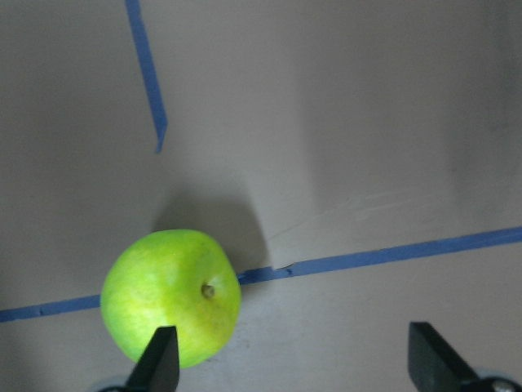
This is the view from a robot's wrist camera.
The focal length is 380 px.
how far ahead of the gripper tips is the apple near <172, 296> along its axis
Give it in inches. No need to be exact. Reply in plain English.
The forward distance from the fingertips along the gripper's axis to the apple near <172, 296> is 2 inches.
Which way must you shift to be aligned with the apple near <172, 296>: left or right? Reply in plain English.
To line up with the apple near <172, 296>, the gripper must shift left.
